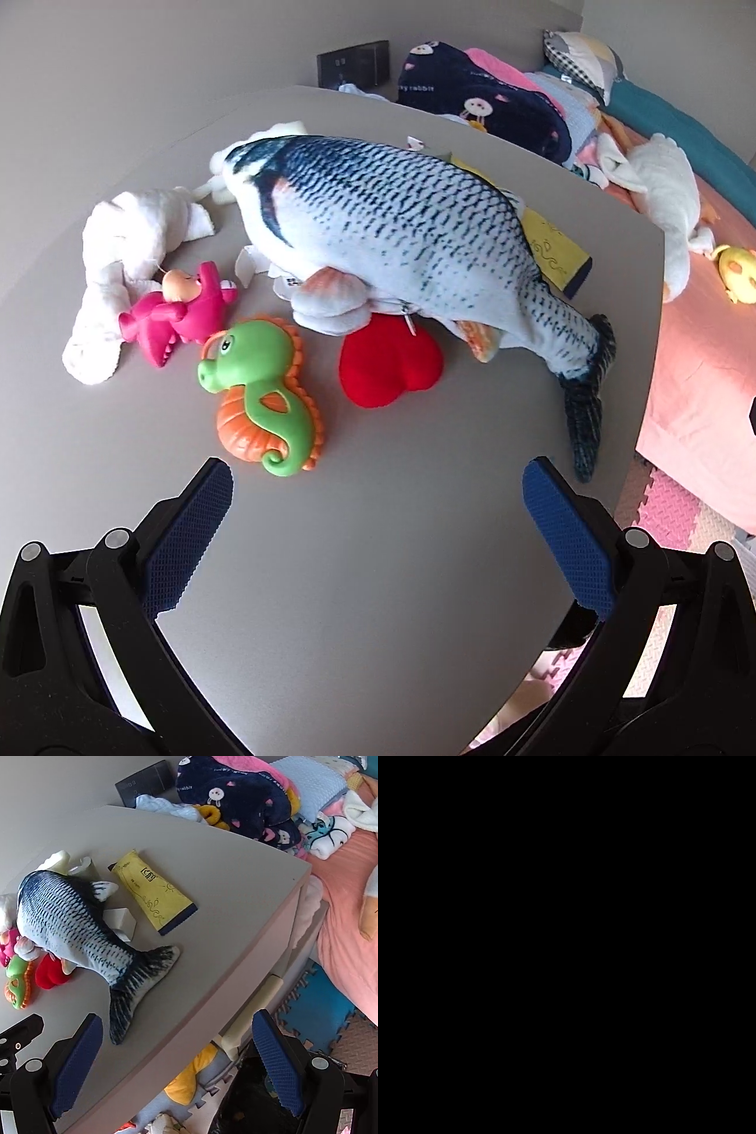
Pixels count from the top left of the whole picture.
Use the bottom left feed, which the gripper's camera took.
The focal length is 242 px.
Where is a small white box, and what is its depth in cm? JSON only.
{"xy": [124, 923], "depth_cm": 24.2}
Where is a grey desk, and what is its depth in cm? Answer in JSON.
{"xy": [209, 940], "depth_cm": 23.4}
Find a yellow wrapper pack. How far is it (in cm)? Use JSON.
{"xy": [153, 893], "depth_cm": 26.6}
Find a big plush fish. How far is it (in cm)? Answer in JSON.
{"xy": [83, 928], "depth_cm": 21.3}
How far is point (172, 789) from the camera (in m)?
0.58
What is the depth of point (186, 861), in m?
0.30
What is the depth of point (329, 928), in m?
0.62
